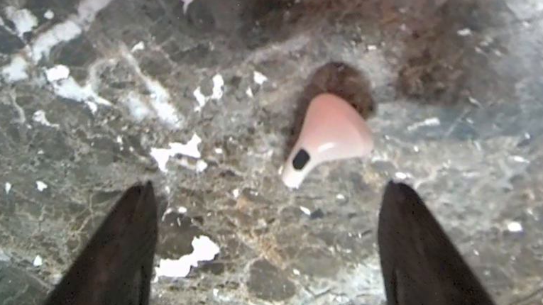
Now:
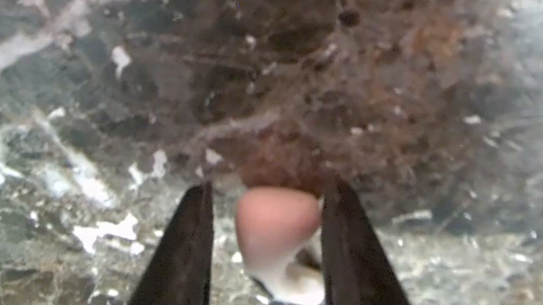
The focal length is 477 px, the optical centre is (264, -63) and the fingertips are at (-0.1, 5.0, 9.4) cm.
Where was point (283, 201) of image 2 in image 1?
[317, 116]
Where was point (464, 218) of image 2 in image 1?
[467, 123]
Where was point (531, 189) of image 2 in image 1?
[519, 92]
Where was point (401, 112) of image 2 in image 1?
[406, 29]
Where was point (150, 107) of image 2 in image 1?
[209, 37]
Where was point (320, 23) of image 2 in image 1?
out of view
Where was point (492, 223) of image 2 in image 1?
[490, 126]
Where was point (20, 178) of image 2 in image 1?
[109, 106]
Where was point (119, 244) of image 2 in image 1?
[187, 162]
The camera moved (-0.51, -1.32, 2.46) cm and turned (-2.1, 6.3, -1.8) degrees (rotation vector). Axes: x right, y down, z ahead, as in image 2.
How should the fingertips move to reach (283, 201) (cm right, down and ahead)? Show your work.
Match in image 1: (317, 116)
Lens distortion: small
With the camera's turn undone = (317, 116) rotated by (2.1, -6.3, 1.8) degrees = (259, 96)
Shift in y = 96 − 201 = -105 px
Pixels from centre = 96 − (-63) = 159 px
Depth = (focal length × move down − pixels from centre × move ahead) / shift = (477 × (-1.32) − 159 × 2.46) / (-105) = (-629.64 − 391.14) / (-105) = -1020.78 / (-105) = 9.7 cm
Right of the camera ≈ 0.4 cm
Down from the camera ≈ 5.0 cm
Offset = (right, down, depth) − fingertips = (0.4, 5.0, 9.7) − (-0.1, 5.0, 9.4) = (0.5, 0.0, 0.3) cm
Between the fingers? yes
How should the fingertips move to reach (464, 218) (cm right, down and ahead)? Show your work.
Match in image 1: (467, 123)
Lens distortion: small
With the camera's turn undone = (467, 123) rotated by (2.1, -6.3, 1.8) degrees = (400, 102)
Shift in y = 102 − 218 = -116 px
Pixels from centre = 102 − (-63) = 165 px
Depth = (focal length × move down − pixels from centre × move ahead) / shift = (477 × (-1.32) − 165 × 2.46) / (-116) = (-629.64 − 405.9) / (-116) = -1035.54 / (-116) = 8.9 cm
Right of the camera ≈ 3.8 cm
Down from the camera ≈ 5.0 cm
Offset = (right, down, depth) − fingertips = (3.8, 5.0, 8.9) − (-0.1, 5.0, 9.4) = (3.9, 0.0, -0.5) cm
Between the fingers? maybe
